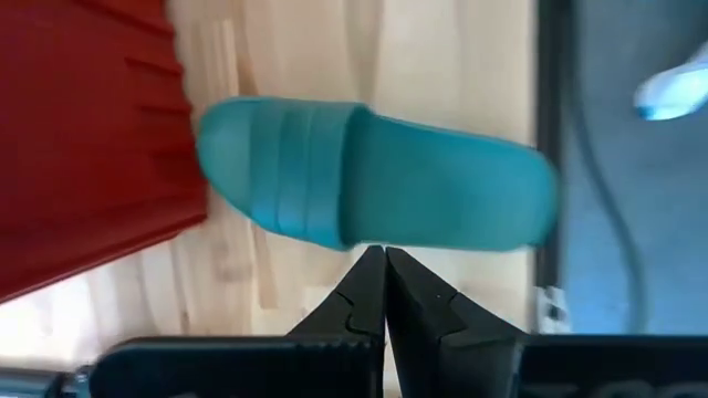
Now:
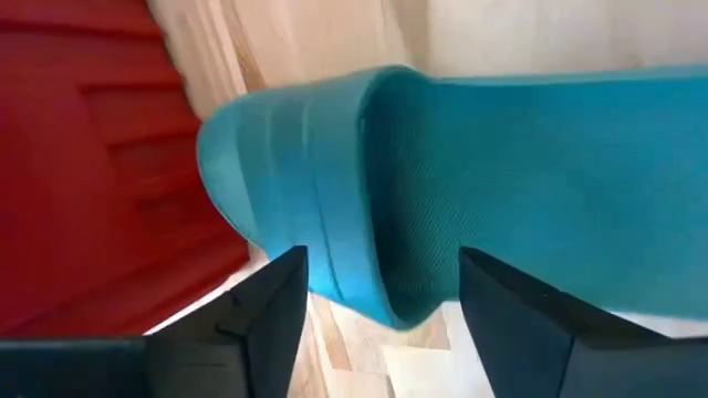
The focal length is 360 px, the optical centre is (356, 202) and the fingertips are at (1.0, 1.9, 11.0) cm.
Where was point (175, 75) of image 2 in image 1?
[177, 66]
